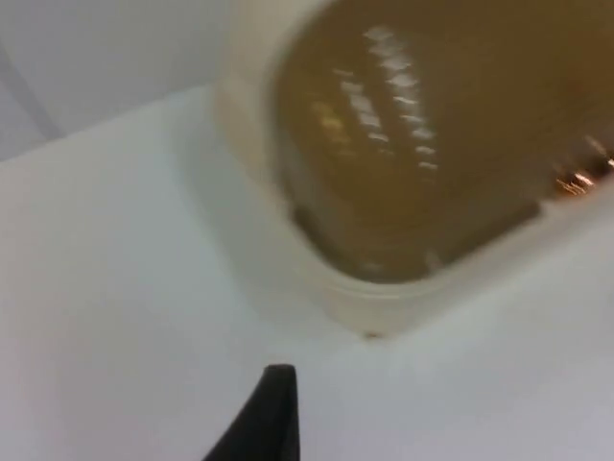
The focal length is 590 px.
the spot at pixel [94, 181] observed depth	575 millimeters
measured depth of the spot at pixel [11, 182]	590 millimeters
the spot at pixel [28, 87] z-depth	554 millimeters
true distance the spot at pixel [429, 410] to the spot at pixel [94, 181]	377 millimeters
the spot at pixel [429, 410] camera range	419 millimeters
measured distance the spot at pixel [143, 370] to the spot at pixel [28, 87]	290 millimeters
lens-to-spot at pixel [444, 300] distance	424 millimeters
